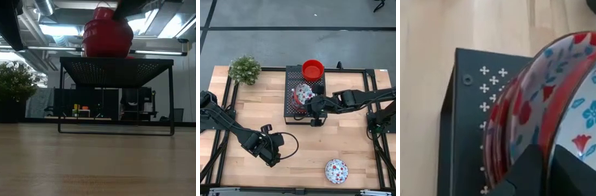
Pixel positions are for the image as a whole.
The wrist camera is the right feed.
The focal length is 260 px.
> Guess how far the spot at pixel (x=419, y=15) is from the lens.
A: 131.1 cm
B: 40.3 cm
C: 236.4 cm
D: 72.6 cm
B: 40.3 cm
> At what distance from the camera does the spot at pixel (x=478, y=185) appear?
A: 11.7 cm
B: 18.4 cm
B: 18.4 cm
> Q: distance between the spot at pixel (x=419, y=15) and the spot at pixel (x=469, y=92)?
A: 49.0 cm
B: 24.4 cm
B: 24.4 cm
